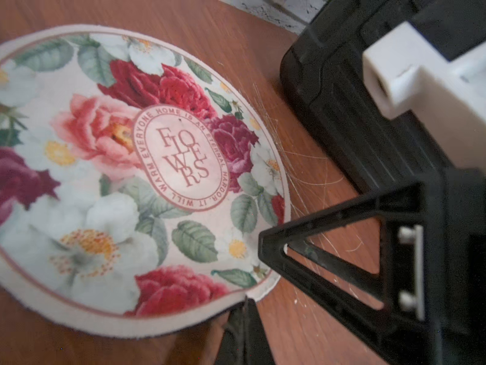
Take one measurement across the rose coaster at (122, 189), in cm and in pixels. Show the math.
True span ≈ 15.9 cm
Edges: (123, 30), (123, 336)
Apparent span = 336 − 30 = 306 px
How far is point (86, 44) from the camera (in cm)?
11.4
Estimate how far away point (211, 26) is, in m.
0.203
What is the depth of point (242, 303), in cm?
8.8
